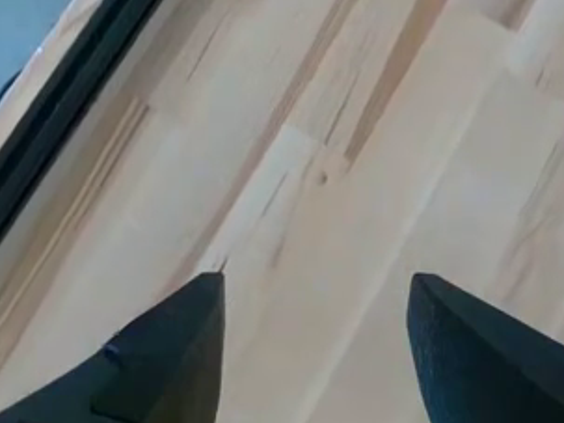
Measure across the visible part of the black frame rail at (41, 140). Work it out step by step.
Physical size ≈ 2.4 cm
Edge pixels: (18, 124), (58, 151)
Size in pixels = sqrt((58 - 18)^2 + (151 - 124)^2) = 48 px
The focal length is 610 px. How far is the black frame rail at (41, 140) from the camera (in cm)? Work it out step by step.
Distance = focal length * physical size / size in pixels = 610 * 2.4 / 48 = 30.5 cm
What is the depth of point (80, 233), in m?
0.319
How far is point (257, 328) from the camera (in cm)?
31.0
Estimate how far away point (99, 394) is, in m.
0.064
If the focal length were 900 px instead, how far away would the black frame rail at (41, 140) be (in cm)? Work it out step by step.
Distance = focal length * physical size / size in pixels = 900 * 2.4 / 48 = 45.0 cm
